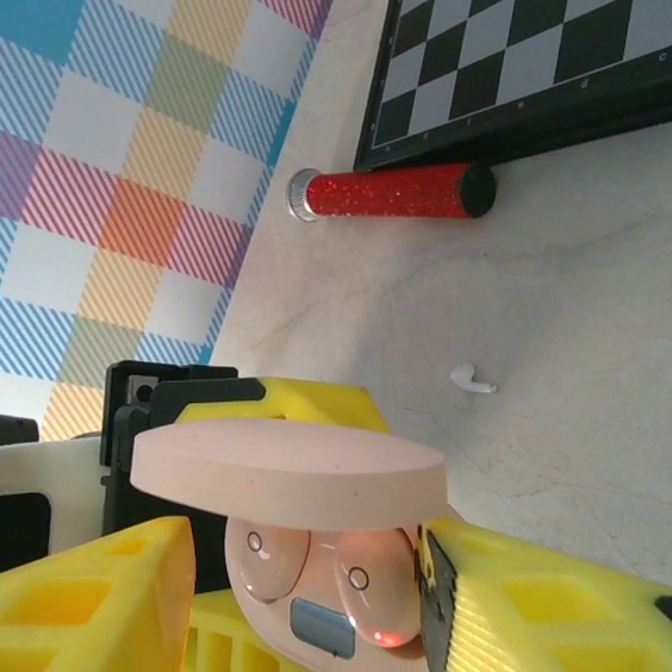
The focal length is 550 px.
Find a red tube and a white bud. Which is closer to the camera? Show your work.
Red tube: pixel (392, 191), depth: about 42.4 cm
White bud: pixel (466, 378), depth: about 37.2 cm
Compare the depths: 37.2 < 42.4
Closer: white bud
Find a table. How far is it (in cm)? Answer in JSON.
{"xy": [609, 322], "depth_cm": 30.7}
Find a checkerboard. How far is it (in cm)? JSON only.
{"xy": [553, 58], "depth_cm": 32.8}
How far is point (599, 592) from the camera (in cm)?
6.4
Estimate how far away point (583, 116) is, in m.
0.320
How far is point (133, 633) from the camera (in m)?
0.063
